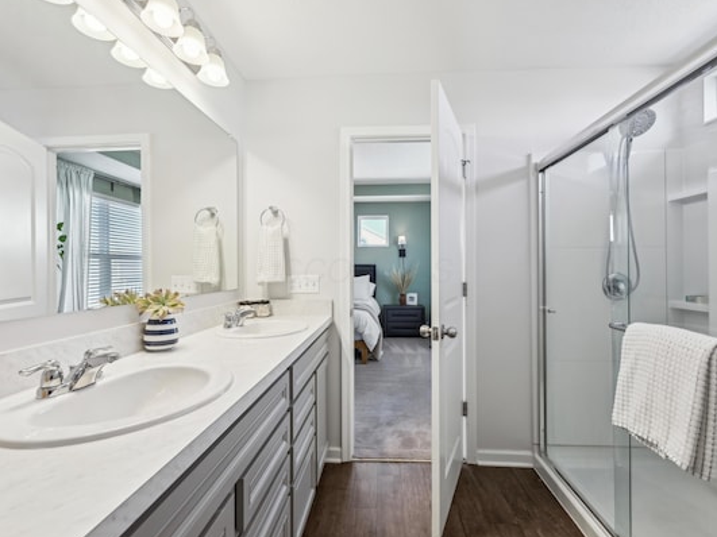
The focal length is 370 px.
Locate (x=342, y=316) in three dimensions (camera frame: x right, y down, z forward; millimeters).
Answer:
(-96, 288, 2224)

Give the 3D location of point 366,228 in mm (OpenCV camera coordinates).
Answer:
(143, -680, 6349)

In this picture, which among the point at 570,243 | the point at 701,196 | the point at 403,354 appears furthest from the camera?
the point at 403,354

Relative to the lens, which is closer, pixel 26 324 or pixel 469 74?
pixel 26 324

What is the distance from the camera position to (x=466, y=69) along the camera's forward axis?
217 centimetres

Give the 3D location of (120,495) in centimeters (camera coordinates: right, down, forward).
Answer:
(-31, 30, 50)

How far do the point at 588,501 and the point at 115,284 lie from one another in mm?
2144

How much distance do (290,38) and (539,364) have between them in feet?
7.31

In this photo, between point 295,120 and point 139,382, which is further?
point 295,120

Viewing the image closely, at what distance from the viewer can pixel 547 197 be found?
2.08 m

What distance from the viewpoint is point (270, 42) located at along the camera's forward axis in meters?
1.95

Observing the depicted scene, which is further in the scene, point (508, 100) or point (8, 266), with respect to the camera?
point (508, 100)

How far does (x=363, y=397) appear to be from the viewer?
325cm

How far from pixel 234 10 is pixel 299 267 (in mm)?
1312

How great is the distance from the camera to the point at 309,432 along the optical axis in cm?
167

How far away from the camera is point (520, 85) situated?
217 cm

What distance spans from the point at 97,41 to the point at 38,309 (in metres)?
0.89

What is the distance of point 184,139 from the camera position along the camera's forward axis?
168 centimetres

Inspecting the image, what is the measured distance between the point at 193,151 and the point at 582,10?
1908mm

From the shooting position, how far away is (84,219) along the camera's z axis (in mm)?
1148

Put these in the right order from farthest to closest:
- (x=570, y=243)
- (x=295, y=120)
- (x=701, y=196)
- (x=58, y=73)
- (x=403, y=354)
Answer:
(x=403, y=354) → (x=295, y=120) → (x=570, y=243) → (x=701, y=196) → (x=58, y=73)

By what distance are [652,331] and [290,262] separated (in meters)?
1.75

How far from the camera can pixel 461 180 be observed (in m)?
2.04
